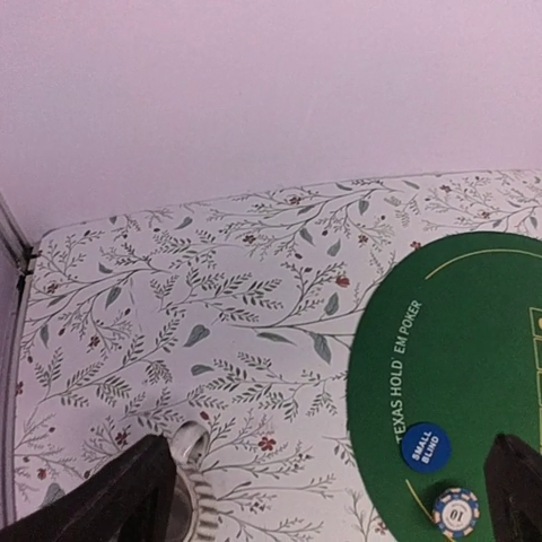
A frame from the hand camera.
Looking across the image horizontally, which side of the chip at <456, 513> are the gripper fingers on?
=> Left
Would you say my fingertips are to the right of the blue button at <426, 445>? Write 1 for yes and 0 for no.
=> 0
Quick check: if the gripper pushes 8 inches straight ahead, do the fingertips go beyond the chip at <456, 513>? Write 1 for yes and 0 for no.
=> 1
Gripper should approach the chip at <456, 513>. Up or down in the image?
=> Down
